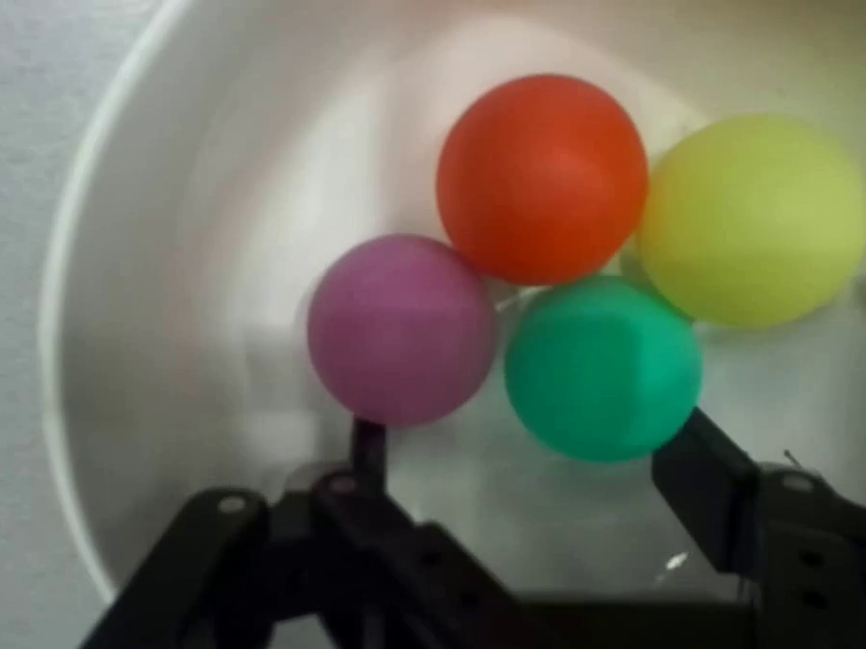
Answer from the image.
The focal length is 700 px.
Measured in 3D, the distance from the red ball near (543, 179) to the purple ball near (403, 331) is 37 mm.
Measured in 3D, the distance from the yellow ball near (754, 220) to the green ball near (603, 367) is 36 mm.
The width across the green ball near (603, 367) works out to 38 mm.
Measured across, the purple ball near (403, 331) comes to 38 mm.
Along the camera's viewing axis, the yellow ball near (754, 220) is 122 mm out.
